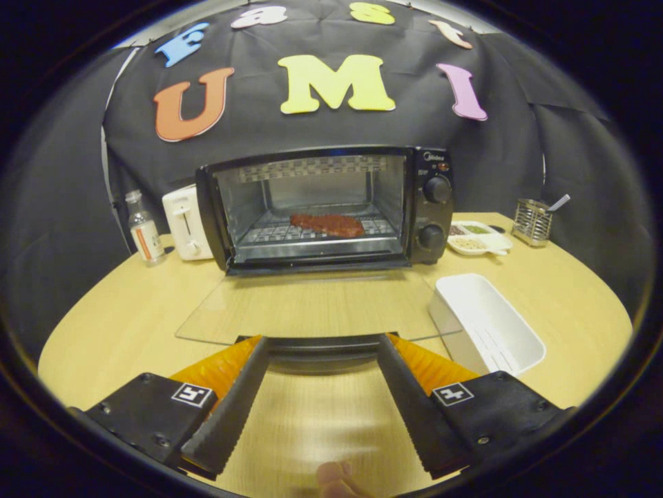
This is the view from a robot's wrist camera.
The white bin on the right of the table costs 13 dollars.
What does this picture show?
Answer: A fisheye view from a gripper shows an open black toaster oven with reddish-brown food inside, on a wooden table in front of a black cloth backdrop with colourful letters.
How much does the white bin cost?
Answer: 13 dollars
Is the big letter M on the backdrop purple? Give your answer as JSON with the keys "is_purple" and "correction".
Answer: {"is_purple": false, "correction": "The big letter M is yellow."}
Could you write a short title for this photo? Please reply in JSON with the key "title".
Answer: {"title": "Robot Gripper Facing an Open Toaster Oven"}
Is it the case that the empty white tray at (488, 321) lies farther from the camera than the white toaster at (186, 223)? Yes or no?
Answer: No
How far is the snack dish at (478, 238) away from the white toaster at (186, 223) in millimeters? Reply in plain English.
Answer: Straight-line distance, the snack dish at (478, 238) to the white toaster at (186, 223): 566 mm.
